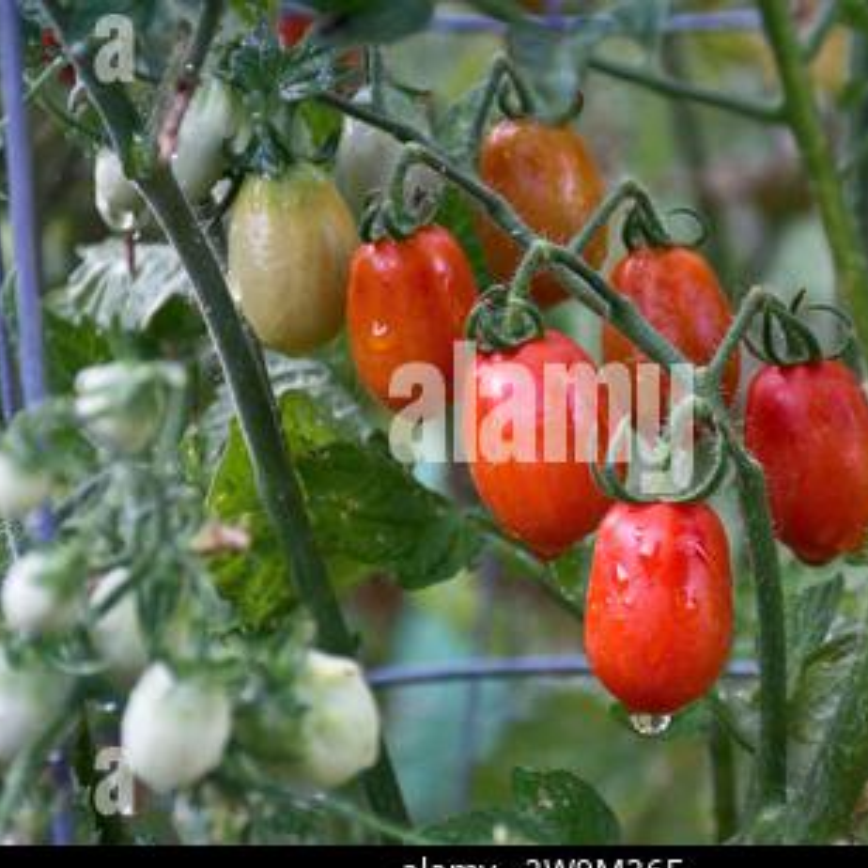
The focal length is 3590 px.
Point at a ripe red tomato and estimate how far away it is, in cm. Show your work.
Position in the image: (525, 438)
Edge pixels: (528, 342), (548, 556)
Span in the image = sqrt((548 - 528)**2 + (556 - 342)**2) = 215 px
Actual span ~ 4.9 cm
Depth = focal length * actual span / span in the image = 3590 * 4.9 / 215 = 81.8 cm
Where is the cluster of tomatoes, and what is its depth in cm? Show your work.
Position in the image: (565, 497)
Edge pixels: (255, 181), (829, 559)
Span in the image = sqrt((829 - 255)**2 + (559 - 181)**2) = 687 px
Actual span ~ 16.3 cm
Depth = focal length * actual span / span in the image = 3590 * 16.3 / 687 = 85.2 cm
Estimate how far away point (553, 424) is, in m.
0.813
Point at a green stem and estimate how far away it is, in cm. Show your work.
Position in the image: (765, 627)
Edge pixels: (728, 424), (776, 804)
Span in the image = sqrt((776 - 728)**2 + (804 - 424)**2) = 383 px
Actual span ~ 8.8 cm
Depth = focal length * actual span / span in the image = 3590 * 8.8 / 383 = 82.5 cm
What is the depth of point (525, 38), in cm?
74.1
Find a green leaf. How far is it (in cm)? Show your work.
Position in the image: (339, 514)
Edge pixels: (209, 500), (480, 534)
Span in the image = sqrt((480 - 209)**2 + (534 - 500)**2) = 273 px
Actual span ~ 7.1 cm
Depth = focal length * actual span / span in the image = 3590 * 7.1 / 273 = 93.4 cm
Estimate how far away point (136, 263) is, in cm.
98.5
